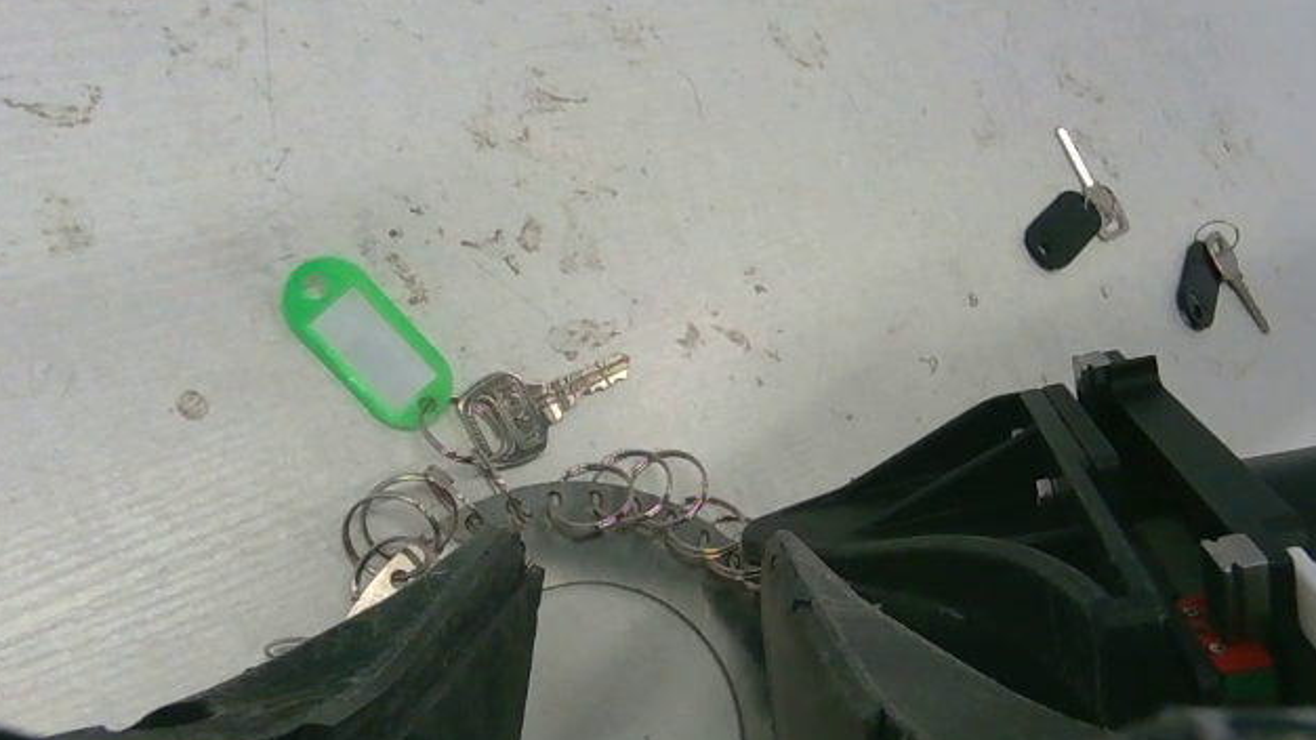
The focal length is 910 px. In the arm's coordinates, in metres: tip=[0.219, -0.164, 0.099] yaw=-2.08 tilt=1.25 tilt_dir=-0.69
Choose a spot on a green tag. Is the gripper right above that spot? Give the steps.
Green tag: at (383, 358)
Going straight down, the gripper lands at: (483, 609)
Offset right in the picture ≈ -0.032 m
Offset up in the picture ≈ 0.058 m
Picture right, in the arm's axes = (cos(yaw), sin(yaw)) = (cos(-2.08), sin(-2.08)) = (-0.487, -0.873)
Picture up, in the arm's axes = (-sin(yaw), cos(yaw)) = (0.873, -0.487)
Move = offset right · picture right + offset up · picture up = -0.032 · (-0.487, -0.873) + 0.058 · (0.873, -0.487) = (0.066, 0.000) m
Goal = tip + move = (0.219, -0.164) + (0.066, 0.000) = (0.285, -0.164) m
Distance to move = √(0.066² + 0.000²) = 0.066 m
Lined up (within 0.02 m)? 0.066 ≥ 0.02, so no
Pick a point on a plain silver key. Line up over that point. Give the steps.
Plain silver key: at (1100, 198)
Going straight down, the gripper lands at: (483, 609)
Offset right in the picture ≈ 0.250 m
Offset up in the picture ≈ 0.189 m
Picture right, in the arm's axes = (cos(yaw), sin(yaw)) = (cos(-2.08), sin(-2.08)) = (-0.487, -0.873)
Picture up, in the arm's axes = (-sin(yaw), cos(yaw)) = (0.873, -0.487)
Move = offset right · picture right + offset up · picture up = 0.250 · (-0.487, -0.873) + 0.189 · (0.873, -0.487) = (0.043, -0.310) m
Goal = tip + move = (0.219, -0.164) + (0.043, -0.310) = (0.262, -0.474) m
Distance to move = √(0.043² + (-0.310)²) = 0.313 m
Lined up to begin with (within 0.02 m)? 0.313 ≥ 0.02, so no
